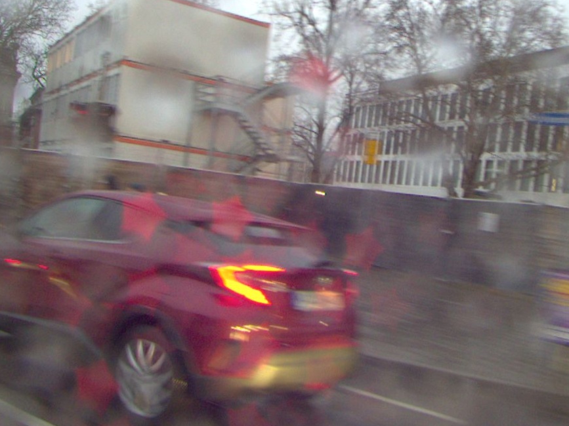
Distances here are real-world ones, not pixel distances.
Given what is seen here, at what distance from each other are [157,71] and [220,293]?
23009 mm

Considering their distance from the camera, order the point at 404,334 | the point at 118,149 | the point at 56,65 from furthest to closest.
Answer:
the point at 56,65 > the point at 118,149 > the point at 404,334

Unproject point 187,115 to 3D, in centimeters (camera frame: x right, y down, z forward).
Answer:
(-388, -378, 2656)

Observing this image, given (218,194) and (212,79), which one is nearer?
(218,194)

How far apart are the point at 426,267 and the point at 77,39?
946 inches

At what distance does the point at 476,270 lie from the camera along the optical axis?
15.8 m

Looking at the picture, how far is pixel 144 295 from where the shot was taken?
4.43m

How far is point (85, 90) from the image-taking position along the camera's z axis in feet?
100

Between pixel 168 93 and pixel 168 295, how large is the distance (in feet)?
74.8

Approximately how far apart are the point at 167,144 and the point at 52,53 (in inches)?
660

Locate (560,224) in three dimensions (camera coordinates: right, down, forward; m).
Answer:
(6.34, 0.26, 14.49)

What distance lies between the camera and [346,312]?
449cm

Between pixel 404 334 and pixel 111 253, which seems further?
pixel 404 334

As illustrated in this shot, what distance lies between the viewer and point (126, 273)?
4520 mm

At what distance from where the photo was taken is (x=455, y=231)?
636 inches

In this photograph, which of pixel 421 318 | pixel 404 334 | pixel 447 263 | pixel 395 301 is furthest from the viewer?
pixel 447 263

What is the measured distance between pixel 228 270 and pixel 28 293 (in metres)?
1.99

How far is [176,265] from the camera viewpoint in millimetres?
4320

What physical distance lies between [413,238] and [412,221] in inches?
19.2

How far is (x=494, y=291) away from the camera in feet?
49.2

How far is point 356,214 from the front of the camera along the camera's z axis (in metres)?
18.9

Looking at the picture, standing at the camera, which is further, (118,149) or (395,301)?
(118,149)

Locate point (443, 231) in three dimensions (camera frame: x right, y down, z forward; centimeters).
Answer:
(408, 47, 1633)
